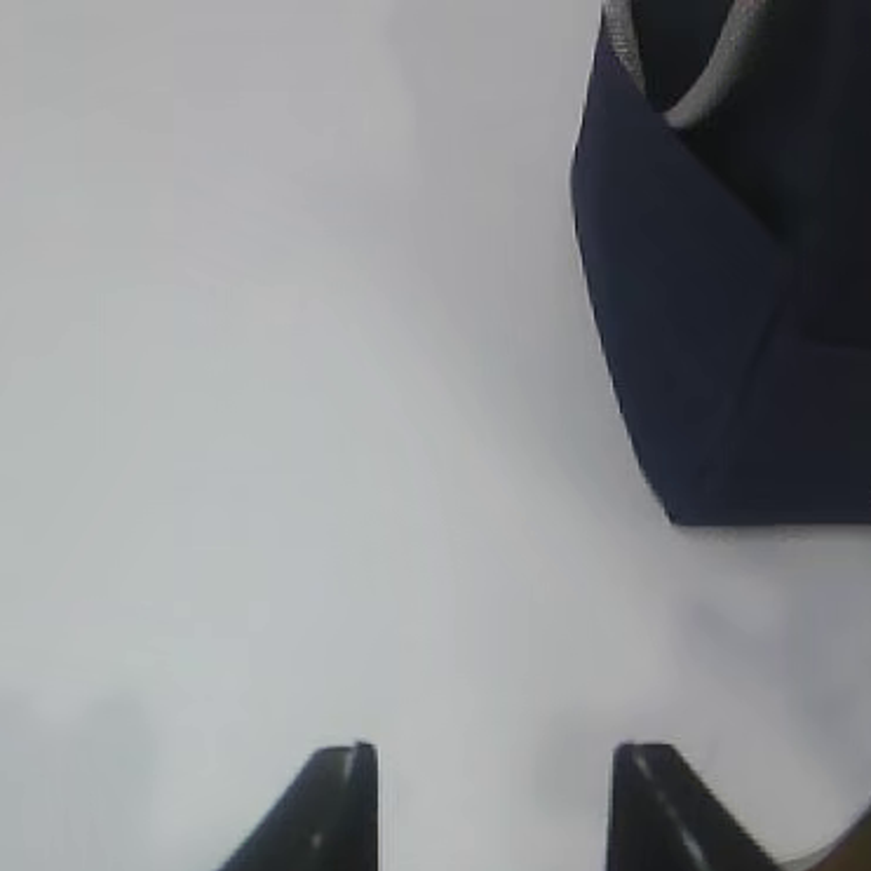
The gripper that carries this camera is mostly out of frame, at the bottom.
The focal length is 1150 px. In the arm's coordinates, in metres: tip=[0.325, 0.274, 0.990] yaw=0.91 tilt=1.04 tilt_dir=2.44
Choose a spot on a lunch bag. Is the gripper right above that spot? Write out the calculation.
Lunch bag: at (827, 261)
Going straight down, the gripper lands: below the image
Error right in the image ≈ 0.097 m
Error up in the image ≈ 0.206 m
Image right, in the arm's axes = (cos(yaw), sin(yaw)) = (cos(0.91), sin(0.91)) = (0.614, 0.790)
Image up, in the arm's axes = (-sin(yaw), cos(yaw)) = (-0.790, 0.614)
Move = error right × image right + error up × image up = 0.097 × (0.614, 0.790) + 0.206 × (-0.790, 0.614) = (-0.103, 0.203) m
New position = tip + move = (0.325, 0.274) + (-0.103, 0.203) = (0.222, 0.477) m
Distance to move = √((-0.103)² + 0.203²) = 0.228 m
Lined up (within 0.02 m)? 0.228 ≥ 0.02, so no
